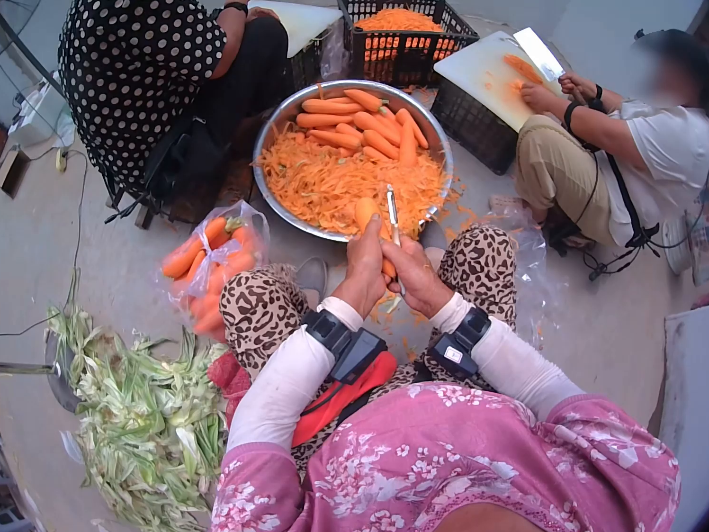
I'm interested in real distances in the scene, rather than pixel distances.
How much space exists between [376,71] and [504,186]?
2.046 feet

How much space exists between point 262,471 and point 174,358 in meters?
0.676

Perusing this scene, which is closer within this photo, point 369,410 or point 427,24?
point 369,410

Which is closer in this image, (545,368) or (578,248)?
(545,368)

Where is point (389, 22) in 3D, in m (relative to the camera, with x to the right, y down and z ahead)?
(0.142, -0.892, 0.791)

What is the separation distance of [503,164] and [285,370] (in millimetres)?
978

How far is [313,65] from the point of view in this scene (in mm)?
934

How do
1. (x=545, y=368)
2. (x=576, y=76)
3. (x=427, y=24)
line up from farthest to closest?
(x=427, y=24), (x=576, y=76), (x=545, y=368)

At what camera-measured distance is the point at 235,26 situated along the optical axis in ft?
1.423

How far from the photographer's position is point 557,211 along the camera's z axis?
2.664ft

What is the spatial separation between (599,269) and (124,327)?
1.583 metres

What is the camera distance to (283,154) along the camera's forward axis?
752mm

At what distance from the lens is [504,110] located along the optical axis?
0.671 metres

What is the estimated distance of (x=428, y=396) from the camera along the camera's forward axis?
12.84 inches

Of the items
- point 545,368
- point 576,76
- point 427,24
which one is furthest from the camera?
point 427,24

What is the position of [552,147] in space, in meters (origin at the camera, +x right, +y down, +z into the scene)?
(0.459, -0.263, 0.515)

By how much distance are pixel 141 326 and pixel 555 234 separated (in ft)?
4.667

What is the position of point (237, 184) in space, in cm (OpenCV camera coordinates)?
(-36.5, -25.4, 83.8)

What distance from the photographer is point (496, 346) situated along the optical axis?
1.112ft

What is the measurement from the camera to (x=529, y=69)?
2.398ft

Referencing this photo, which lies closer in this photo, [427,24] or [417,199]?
[417,199]

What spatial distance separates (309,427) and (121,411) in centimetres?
68.8

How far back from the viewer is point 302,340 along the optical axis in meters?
0.335
